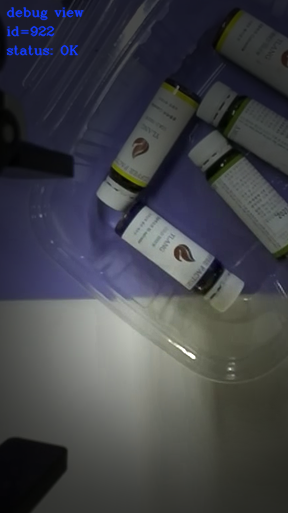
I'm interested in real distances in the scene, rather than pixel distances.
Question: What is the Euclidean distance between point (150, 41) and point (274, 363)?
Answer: 205mm

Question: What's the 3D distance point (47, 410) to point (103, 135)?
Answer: 192mm

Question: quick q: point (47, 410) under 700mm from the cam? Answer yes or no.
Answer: yes

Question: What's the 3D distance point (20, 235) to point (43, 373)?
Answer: 97mm

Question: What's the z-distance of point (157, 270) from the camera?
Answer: 309mm

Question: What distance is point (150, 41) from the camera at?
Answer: 281mm

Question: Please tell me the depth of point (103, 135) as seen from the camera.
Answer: 297mm

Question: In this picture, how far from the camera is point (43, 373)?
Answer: 341mm

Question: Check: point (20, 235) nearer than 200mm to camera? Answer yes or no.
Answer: no

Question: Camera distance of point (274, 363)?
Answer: 306mm

